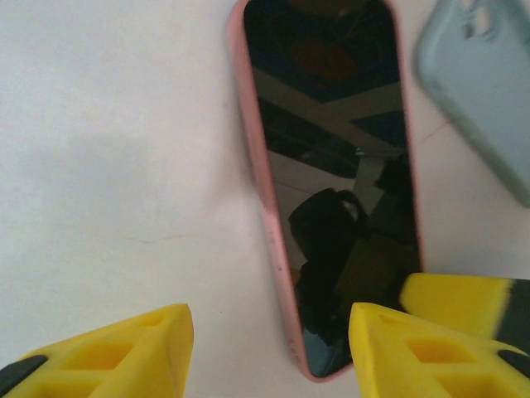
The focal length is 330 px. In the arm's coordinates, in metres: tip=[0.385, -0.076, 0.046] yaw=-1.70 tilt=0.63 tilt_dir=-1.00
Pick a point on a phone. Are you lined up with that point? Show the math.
Phone: at (474, 46)
Where the gripper would land, going straight down: (230, 289)
Gap right in the image ≈ 0.135 m
Gap up in the image ≈ 0.108 m
Image right, in the arm's axes = (cos(yaw), sin(yaw)) = (cos(-1.70), sin(-1.70)) = (-0.129, -0.992)
Image up, in the arm's axes = (-sin(yaw), cos(yaw)) = (0.992, -0.129)
Move = gap right · image right + gap up · image up = 0.135 · (-0.129, -0.992) + 0.108 · (0.992, -0.129) = (0.090, -0.148) m
Goal = tip + move = (0.385, -0.076) + (0.090, -0.148) = (0.475, -0.224) m
Length of the move = √(0.090² + (-0.148)²) = 0.173 m
Lined up (within 0.02 m)? 0.173 ≥ 0.02, so no
